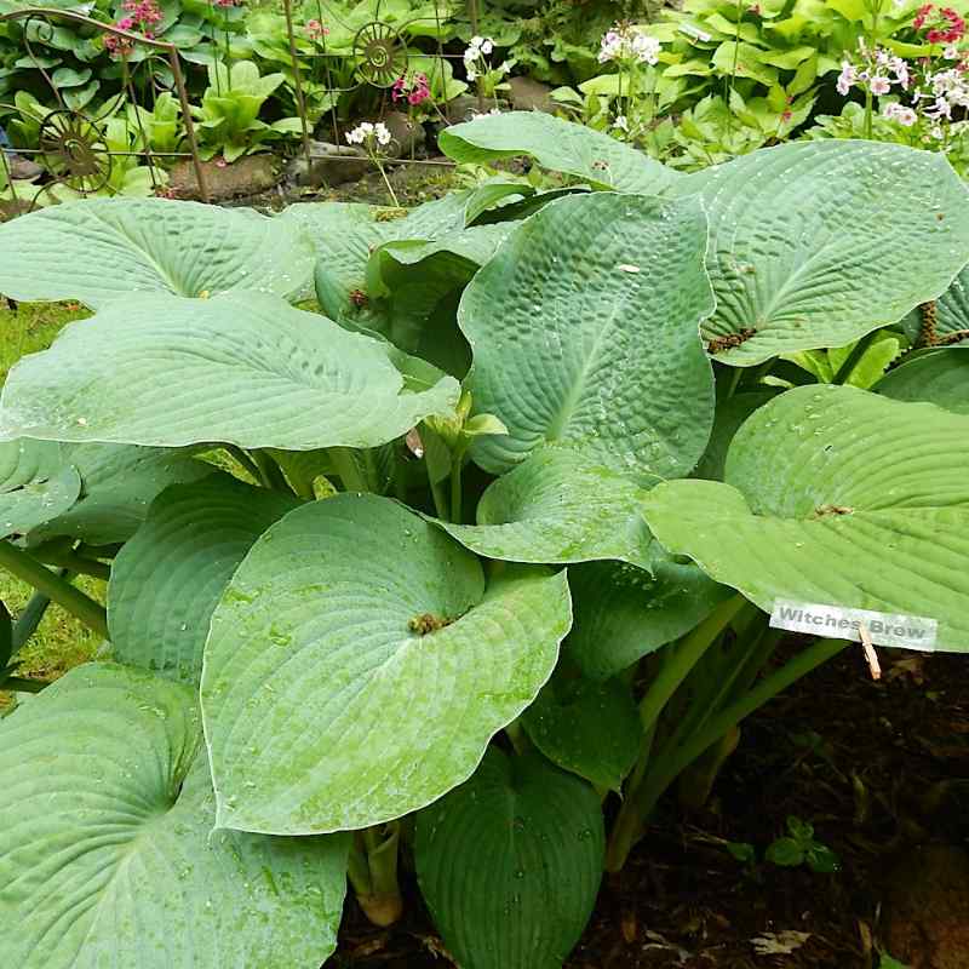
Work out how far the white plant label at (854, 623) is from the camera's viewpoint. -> 117 centimetres.
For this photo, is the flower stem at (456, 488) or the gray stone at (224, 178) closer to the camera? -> The flower stem.
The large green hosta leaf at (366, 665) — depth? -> 122 centimetres.
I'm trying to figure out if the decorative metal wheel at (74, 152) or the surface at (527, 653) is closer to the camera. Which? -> The surface at (527, 653).
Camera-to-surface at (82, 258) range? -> 146 centimetres.
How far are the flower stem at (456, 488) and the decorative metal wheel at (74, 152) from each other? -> 206 centimetres.
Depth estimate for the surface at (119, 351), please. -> 128 centimetres.
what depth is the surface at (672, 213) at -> 143 centimetres.
